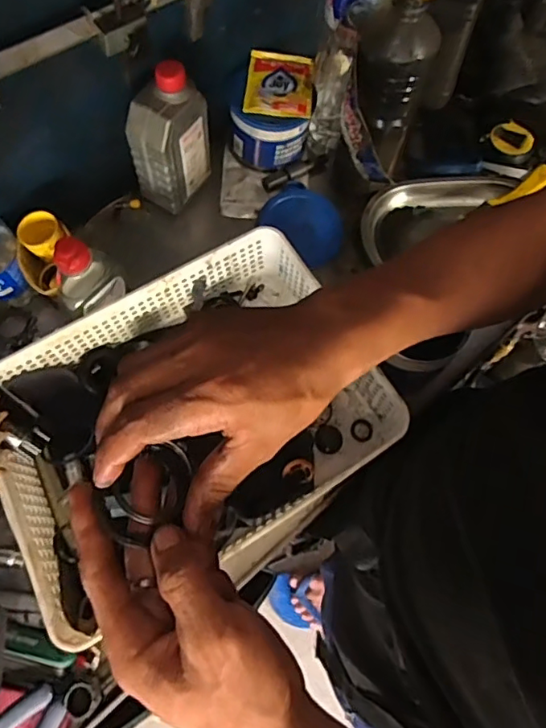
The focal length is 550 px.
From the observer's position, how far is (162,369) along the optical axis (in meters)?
0.29

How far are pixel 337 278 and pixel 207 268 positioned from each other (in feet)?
0.52

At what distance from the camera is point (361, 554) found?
1.489ft

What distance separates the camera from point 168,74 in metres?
0.49

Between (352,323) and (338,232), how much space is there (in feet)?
1.14

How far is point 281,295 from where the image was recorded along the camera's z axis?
61.0 centimetres

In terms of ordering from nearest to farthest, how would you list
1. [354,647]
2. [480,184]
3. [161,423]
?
[161,423] < [354,647] < [480,184]

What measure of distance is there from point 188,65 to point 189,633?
0.53 meters

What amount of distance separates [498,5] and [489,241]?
0.45 m

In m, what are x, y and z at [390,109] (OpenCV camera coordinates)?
(0.119, -0.259, 0.517)

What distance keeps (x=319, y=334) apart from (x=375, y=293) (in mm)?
52

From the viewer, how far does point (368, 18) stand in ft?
1.58

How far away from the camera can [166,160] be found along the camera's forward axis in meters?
0.54

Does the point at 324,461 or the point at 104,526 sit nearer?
the point at 104,526

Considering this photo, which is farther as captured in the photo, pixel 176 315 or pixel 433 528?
pixel 176 315

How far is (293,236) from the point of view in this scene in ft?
2.10

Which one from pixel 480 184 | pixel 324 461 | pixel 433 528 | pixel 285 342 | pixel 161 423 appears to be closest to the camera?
pixel 161 423

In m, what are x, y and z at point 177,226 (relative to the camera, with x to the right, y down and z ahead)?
(-0.123, -0.179, 0.670)

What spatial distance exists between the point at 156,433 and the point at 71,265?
24.7 centimetres

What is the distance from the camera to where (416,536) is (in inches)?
15.50

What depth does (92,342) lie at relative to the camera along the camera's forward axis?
548 millimetres

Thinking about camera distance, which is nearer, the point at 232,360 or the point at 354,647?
the point at 232,360

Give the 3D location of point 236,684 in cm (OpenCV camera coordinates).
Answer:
(-1.8, 14.6, 29.2)
